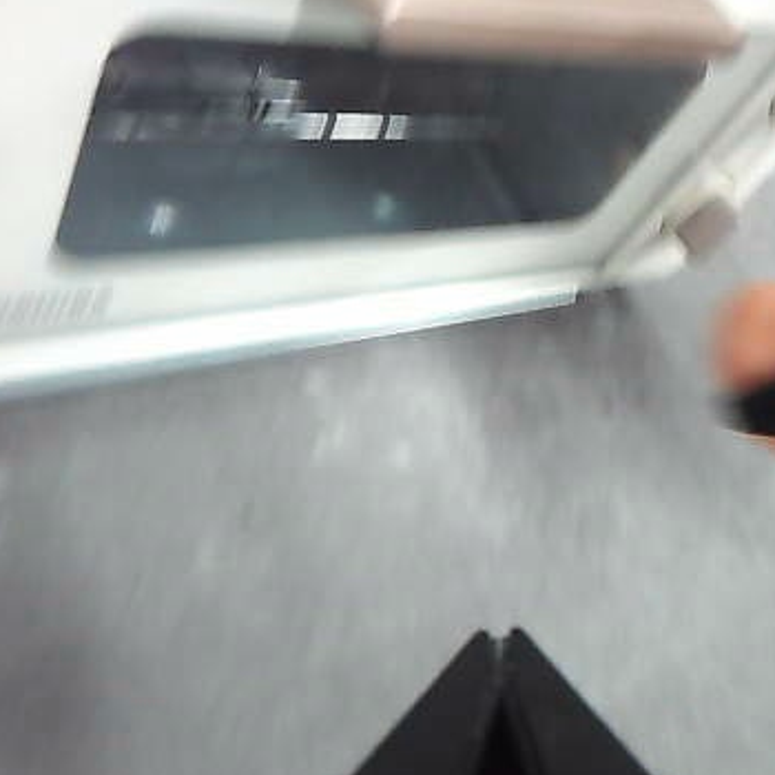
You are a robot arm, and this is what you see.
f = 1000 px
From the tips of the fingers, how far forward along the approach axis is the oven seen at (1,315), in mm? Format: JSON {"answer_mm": 171}
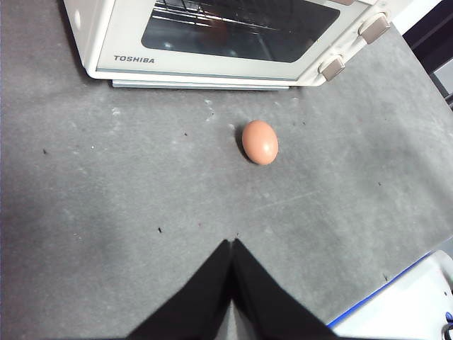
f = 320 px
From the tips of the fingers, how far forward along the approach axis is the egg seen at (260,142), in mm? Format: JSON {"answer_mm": 277}
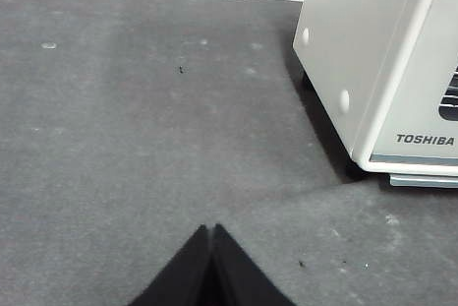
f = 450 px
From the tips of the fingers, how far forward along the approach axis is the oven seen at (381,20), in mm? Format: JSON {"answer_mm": 181}
